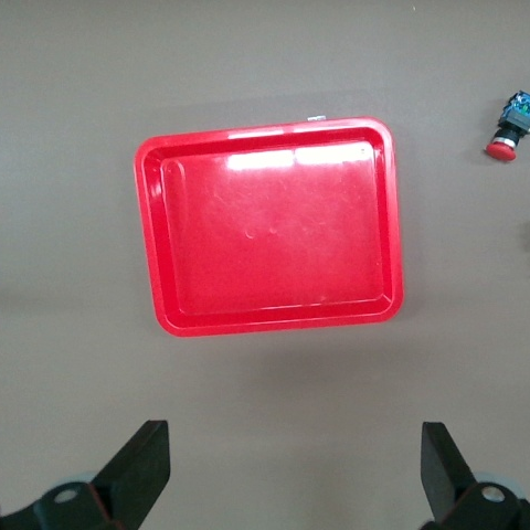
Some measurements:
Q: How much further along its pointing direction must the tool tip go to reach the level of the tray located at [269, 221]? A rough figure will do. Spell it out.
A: Forty-two centimetres.
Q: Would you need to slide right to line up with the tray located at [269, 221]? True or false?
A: False.
